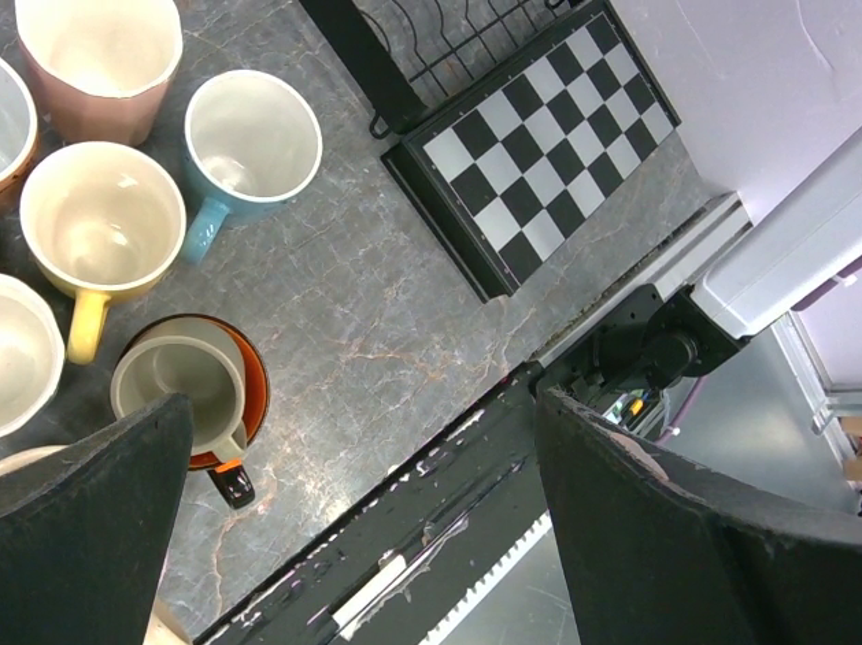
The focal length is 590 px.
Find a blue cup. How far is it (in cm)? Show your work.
Pixel: (251, 123)
Endpoints: (185, 165), (315, 169)
Size in the image = √((315 - 185)² + (169 - 165)²) = 130 px
Real size ≈ 7.8 cm
Depth = focal length × real size / size in the image = 590 × 7.8 / 130 = 35.4 cm
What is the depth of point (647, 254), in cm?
63.4
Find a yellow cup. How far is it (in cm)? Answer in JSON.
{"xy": [103, 208], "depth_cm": 37.6}
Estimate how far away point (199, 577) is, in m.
0.40
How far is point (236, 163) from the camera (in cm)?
43.8
